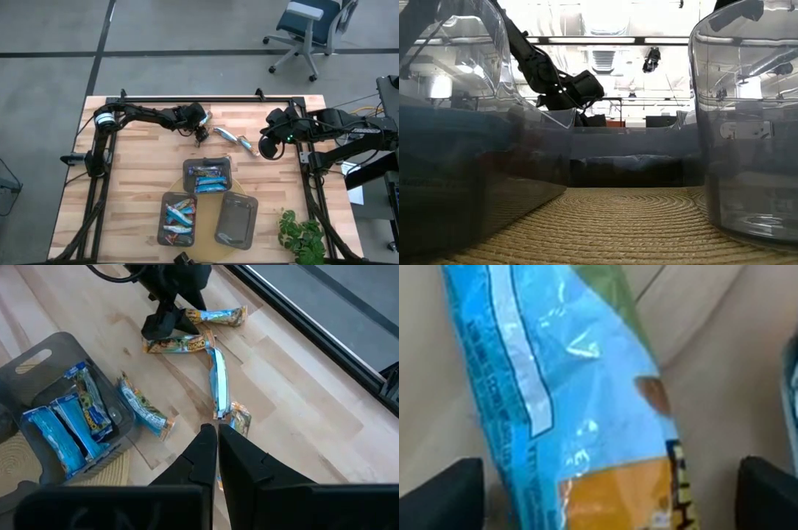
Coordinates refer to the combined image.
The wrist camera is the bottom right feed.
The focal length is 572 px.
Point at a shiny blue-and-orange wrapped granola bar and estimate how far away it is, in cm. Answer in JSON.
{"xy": [563, 397], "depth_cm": 8.8}
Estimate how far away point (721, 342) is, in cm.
11.9
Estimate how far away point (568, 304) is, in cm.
9.2
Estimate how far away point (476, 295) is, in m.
0.097
